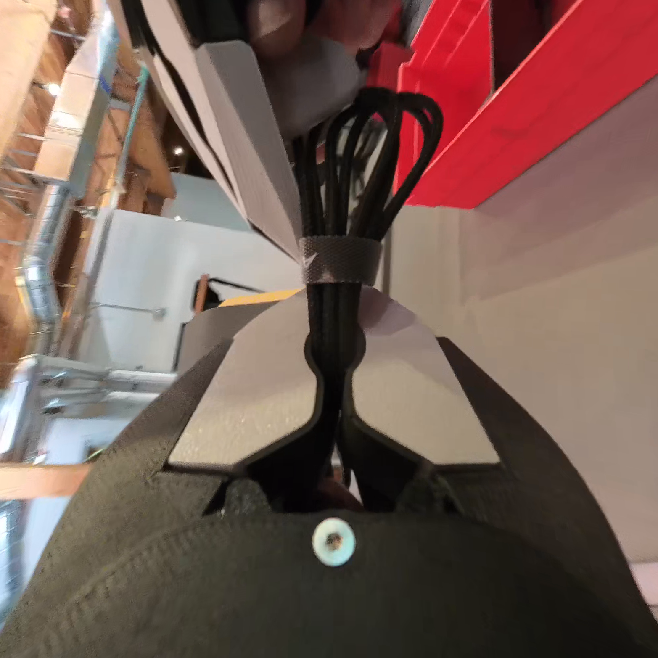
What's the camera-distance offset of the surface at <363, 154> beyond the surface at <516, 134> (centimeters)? 46.5
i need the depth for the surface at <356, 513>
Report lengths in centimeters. 5.4
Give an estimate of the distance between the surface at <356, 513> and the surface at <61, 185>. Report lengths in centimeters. 403.8
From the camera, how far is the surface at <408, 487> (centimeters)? 6.2
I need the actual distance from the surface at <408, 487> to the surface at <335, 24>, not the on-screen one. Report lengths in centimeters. 15.6
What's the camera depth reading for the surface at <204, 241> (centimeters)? 487.3
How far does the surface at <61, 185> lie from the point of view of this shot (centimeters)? 301.5
